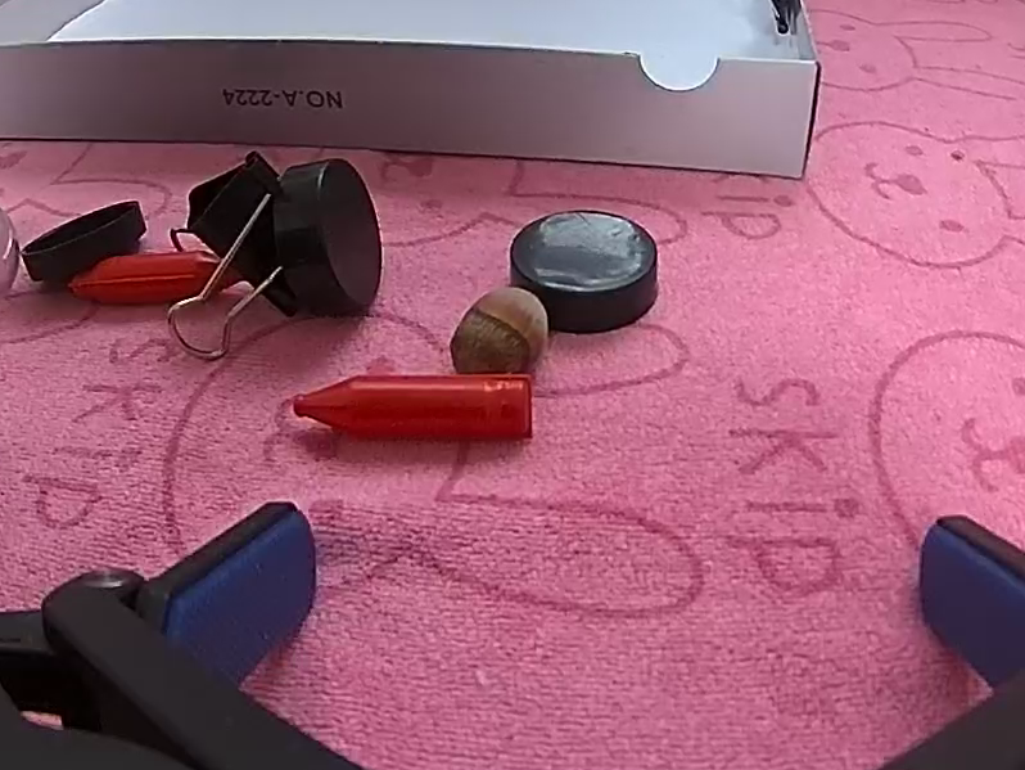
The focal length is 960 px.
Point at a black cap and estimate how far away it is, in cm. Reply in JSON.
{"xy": [583, 271], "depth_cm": 21.1}
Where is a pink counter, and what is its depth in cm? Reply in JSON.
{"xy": [1024, 300], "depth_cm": 22.6}
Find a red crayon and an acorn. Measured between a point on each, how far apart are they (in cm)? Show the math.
Red crayon: pixel (420, 402), depth ≈ 17.7 cm
Acorn: pixel (500, 332), depth ≈ 18.8 cm
Offset across the image ≈ 1.9 cm
Depth offset = 18.8 - 17.7 = 1.1 cm
Total distance = √(offset across the image² + depth offset²) = √(1.9² + 1.1²) = 2.2 cm
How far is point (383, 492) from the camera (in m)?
0.171
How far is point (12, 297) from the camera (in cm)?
20.8
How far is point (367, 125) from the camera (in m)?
0.263
